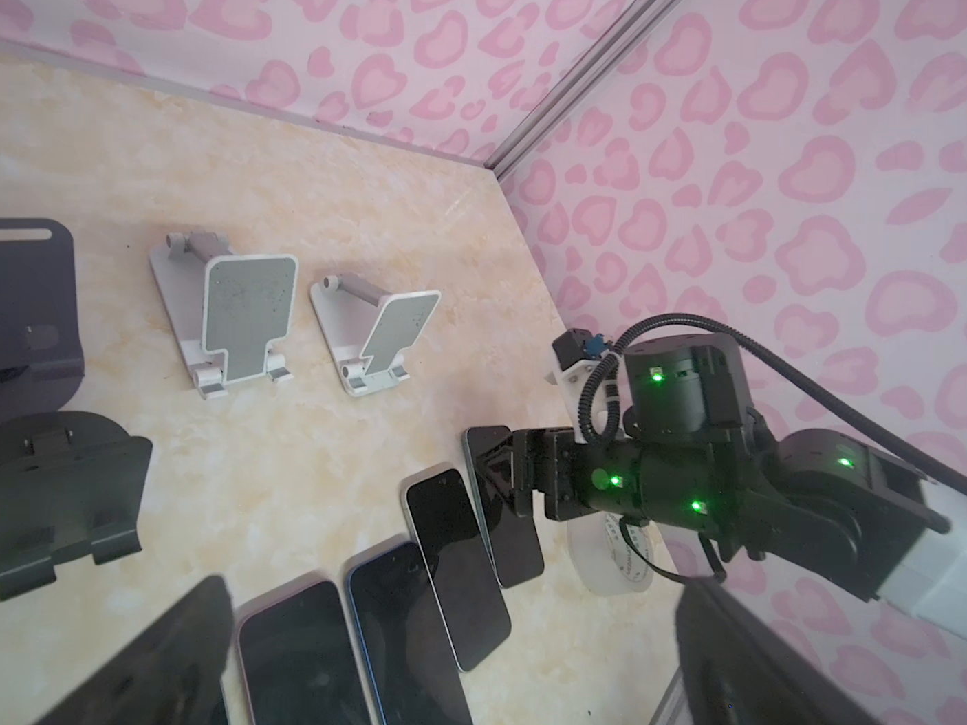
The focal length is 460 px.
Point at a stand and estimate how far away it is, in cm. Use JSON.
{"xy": [51, 475], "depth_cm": 20.2}
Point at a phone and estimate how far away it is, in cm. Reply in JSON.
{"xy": [395, 607], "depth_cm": 35.8}
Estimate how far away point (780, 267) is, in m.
0.572
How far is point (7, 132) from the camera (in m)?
0.330
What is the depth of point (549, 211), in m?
0.788
